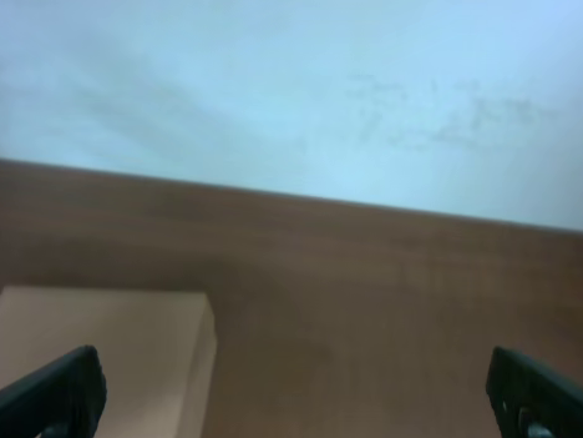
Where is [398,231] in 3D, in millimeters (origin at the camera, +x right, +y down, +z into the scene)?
(160, 19, 603)

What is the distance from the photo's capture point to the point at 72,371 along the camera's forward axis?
0.272 feet

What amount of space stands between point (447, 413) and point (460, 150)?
0.336 meters

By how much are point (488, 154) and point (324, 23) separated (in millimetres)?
283

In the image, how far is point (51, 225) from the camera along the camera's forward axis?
1.978 feet

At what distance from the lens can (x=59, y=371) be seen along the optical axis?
79 mm

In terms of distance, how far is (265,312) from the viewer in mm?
497

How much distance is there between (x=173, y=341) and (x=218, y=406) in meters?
0.109

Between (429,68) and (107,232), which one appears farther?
(107,232)

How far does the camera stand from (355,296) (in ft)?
1.698

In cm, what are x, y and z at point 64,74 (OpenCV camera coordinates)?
(-32.3, -20.6, 57.7)

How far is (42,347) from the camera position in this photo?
1.141 feet

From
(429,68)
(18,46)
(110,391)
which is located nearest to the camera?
(110,391)

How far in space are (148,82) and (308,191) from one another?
0.924 ft

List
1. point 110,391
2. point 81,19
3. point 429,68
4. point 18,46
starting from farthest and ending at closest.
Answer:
point 18,46 > point 81,19 > point 429,68 > point 110,391

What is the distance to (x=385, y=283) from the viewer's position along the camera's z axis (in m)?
0.532

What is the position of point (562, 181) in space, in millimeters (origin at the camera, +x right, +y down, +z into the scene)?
(382, -53, 558)

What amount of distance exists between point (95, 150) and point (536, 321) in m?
0.690

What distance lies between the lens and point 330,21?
1.541ft

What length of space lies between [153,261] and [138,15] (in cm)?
31.5

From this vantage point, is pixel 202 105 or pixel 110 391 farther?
pixel 202 105

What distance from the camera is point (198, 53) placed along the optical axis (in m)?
0.524
